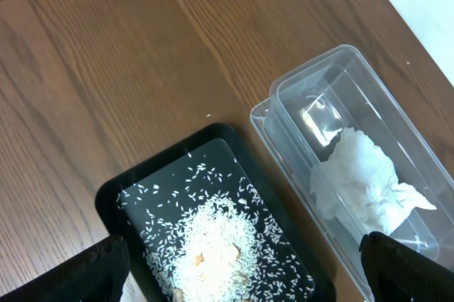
[request] The gripper must shift which way to line up with the black tray at (216, 143), left or right?
a. left b. right
[reply] a
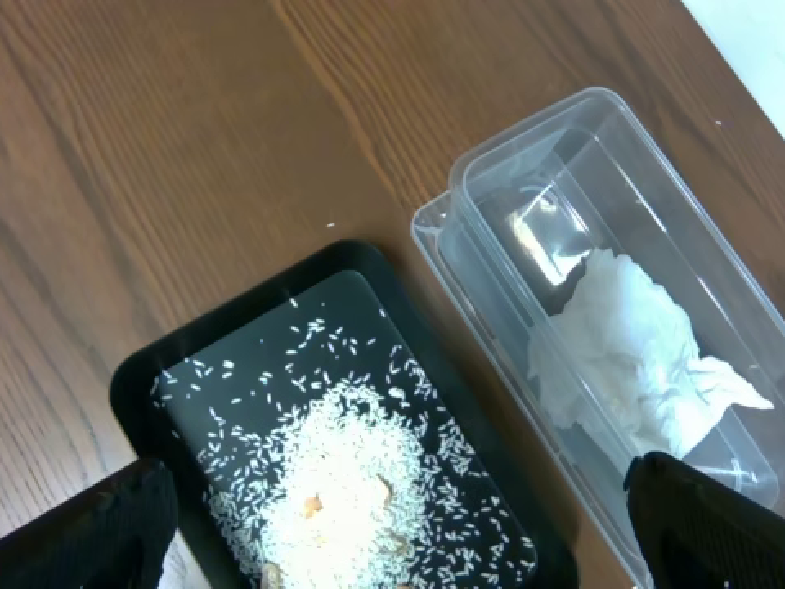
[request] The gripper must shift which way to line up with the black tray at (152, 418), left or right?
a. left b. right
[reply] a
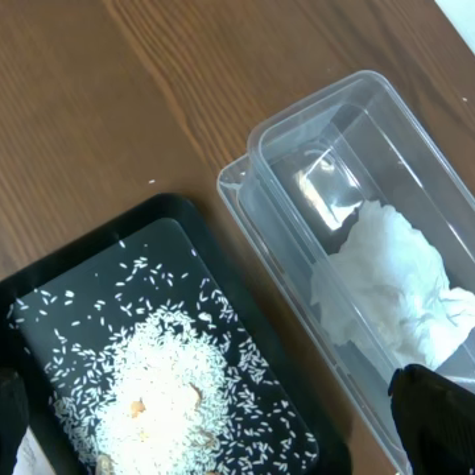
[request] The gripper must shift which way to line up with the black tray at (160, 231), left or right?
a. right b. left
[reply] b
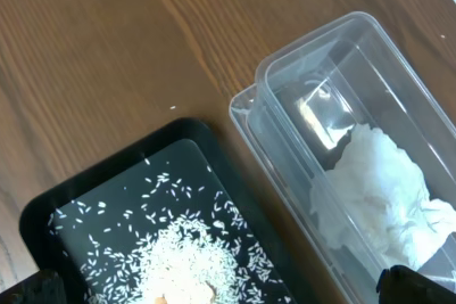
[request] The gripper must shift which way to line up with the black tray at (196, 156), left or right?
a. right b. left
[reply] b
